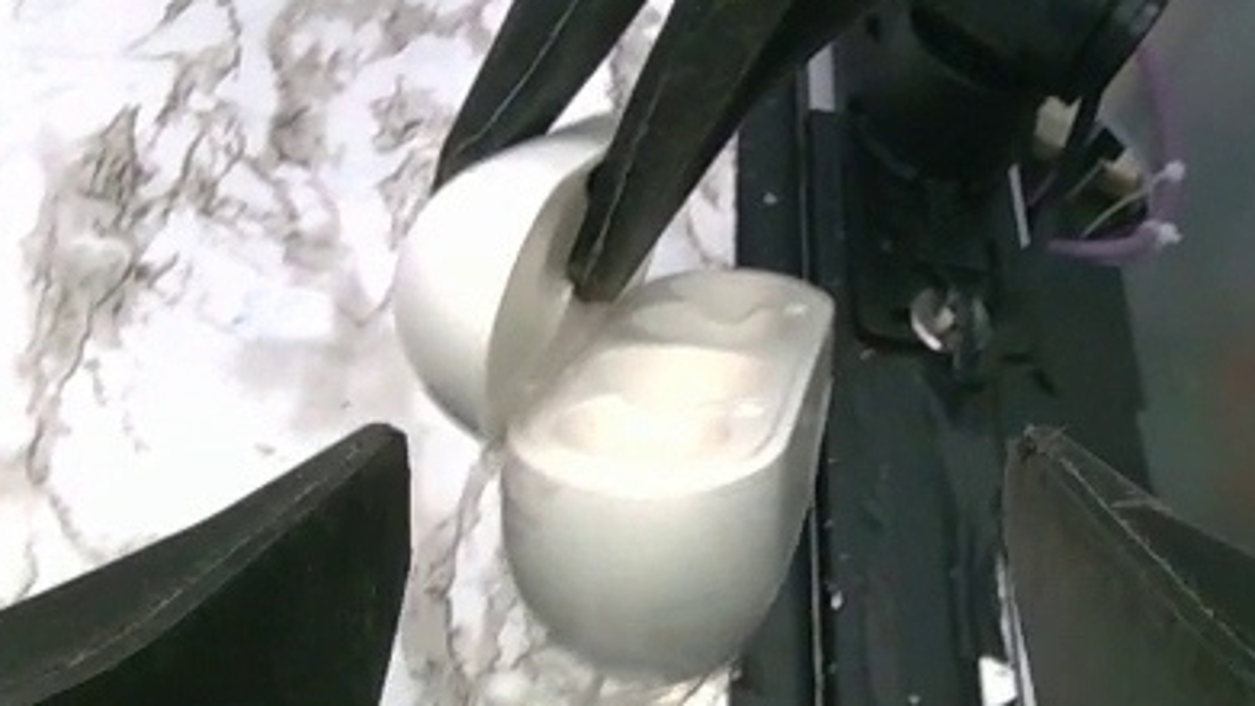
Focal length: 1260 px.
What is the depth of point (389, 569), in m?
0.14
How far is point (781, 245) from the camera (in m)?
0.46
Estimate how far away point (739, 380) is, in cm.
12.0
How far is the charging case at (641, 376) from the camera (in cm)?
11.1
